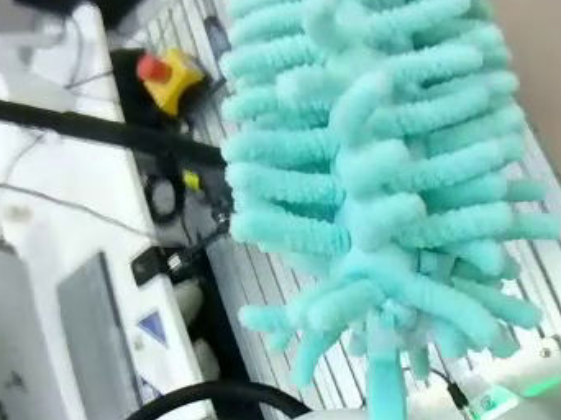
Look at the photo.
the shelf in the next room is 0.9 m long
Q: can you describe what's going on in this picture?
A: a fluffy teal duster with lots of soft, finger-like strands fills much of the view, above a ribbed metallic surface. on the left there's a blurry white table with cables and some dark equipment, plus a yellow box with a red button on top.
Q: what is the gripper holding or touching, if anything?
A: looks like a fluffy teal duster, though the grip itself isn't clear
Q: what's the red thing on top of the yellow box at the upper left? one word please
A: button
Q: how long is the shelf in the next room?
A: 0.9 m
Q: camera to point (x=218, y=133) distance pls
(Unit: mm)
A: 885
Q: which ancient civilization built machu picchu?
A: the inca
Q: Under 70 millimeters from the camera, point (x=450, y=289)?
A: no
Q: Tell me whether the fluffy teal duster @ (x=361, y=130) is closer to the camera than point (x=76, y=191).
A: yes
